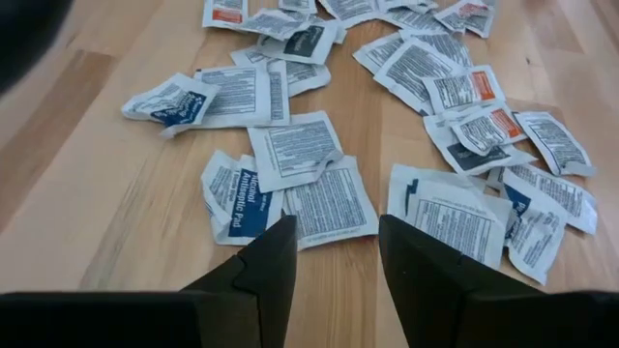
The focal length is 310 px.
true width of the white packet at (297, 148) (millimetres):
49
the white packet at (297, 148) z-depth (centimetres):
17.8
